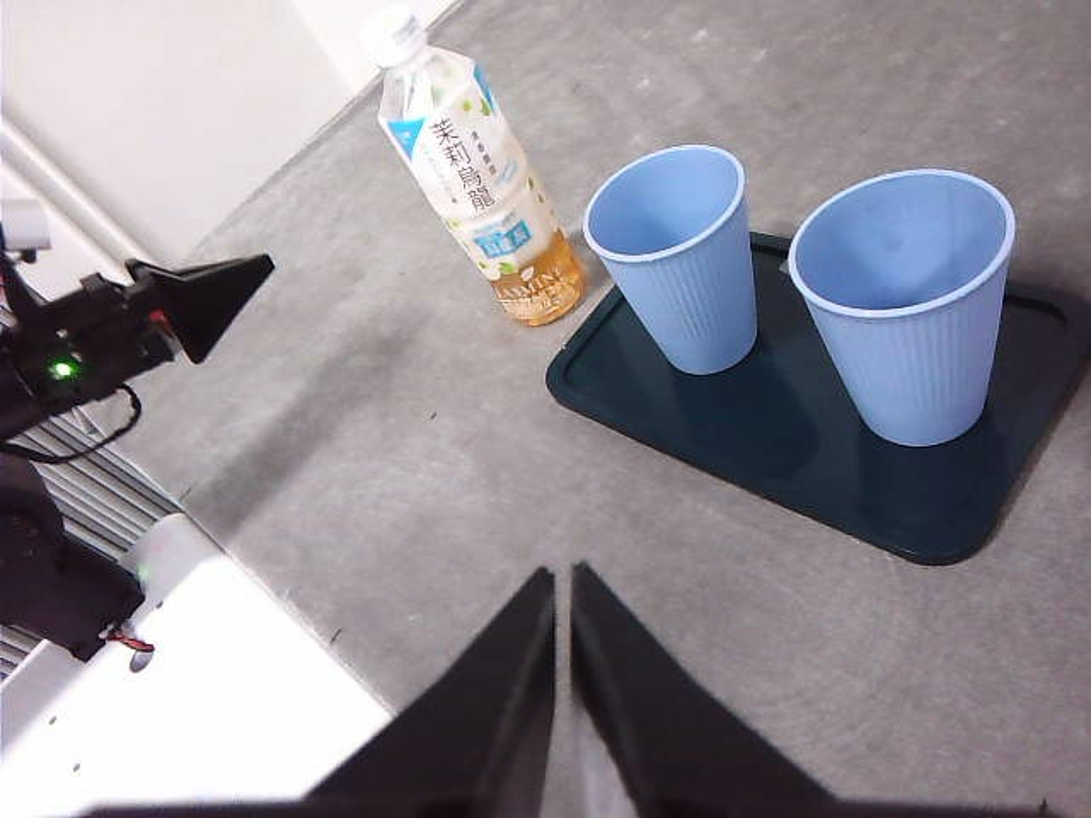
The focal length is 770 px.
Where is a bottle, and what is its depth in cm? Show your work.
Location: (440, 118)
Edges: (423, 188), (516, 138)
Size in pixels = √((516 − 423)² + (188 − 138)²) = 106 px
True size ≈ 6.0 cm
Distance from the camera = focal length × true size ÷ size in pixels = 770 × 6.0 ÷ 106 = 43.6 cm
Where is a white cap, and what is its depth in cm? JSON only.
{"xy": [392, 34], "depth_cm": 37.9}
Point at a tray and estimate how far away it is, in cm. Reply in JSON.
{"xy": [771, 425], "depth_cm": 40.4}
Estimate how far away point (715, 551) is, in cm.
37.8
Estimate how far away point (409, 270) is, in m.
0.635
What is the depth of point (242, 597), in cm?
48.7
